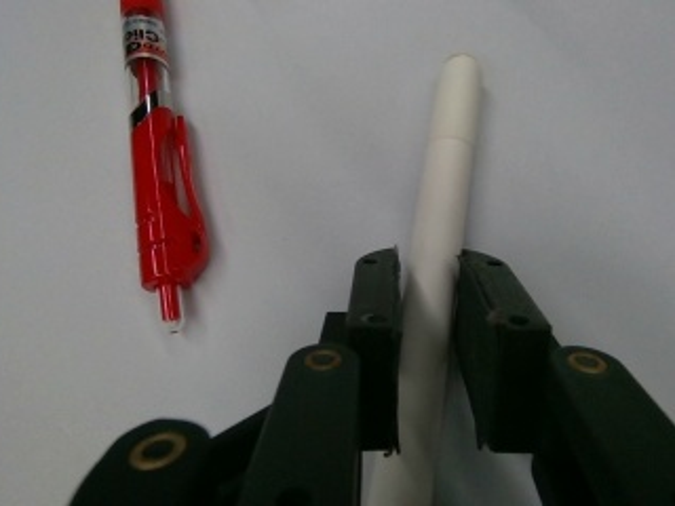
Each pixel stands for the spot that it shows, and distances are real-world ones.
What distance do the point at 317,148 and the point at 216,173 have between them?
0.094 ft

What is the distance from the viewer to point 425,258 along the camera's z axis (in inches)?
3.54

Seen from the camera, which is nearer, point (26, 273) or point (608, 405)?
point (608, 405)

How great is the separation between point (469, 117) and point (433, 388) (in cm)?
7.4

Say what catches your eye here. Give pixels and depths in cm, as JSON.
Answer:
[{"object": "white pen", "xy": [439, 222], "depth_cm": 9.3}]

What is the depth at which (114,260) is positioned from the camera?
12.4cm

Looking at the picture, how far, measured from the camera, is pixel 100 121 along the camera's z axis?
14.0 cm

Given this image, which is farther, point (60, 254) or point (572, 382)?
point (60, 254)

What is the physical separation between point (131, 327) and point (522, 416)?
93mm

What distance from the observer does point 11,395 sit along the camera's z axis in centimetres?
11.6

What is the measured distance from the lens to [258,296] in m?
0.117

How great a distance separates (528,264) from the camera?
0.365ft

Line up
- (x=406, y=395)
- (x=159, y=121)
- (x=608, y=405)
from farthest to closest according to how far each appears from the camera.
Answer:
(x=159, y=121)
(x=406, y=395)
(x=608, y=405)

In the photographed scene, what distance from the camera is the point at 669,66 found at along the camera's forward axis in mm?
126

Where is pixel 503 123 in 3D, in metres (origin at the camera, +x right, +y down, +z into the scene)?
(0.047, -0.037, 0.126)

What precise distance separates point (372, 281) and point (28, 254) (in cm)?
9.8

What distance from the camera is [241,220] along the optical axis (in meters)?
0.124

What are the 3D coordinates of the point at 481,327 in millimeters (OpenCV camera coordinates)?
(24, 12, 73)
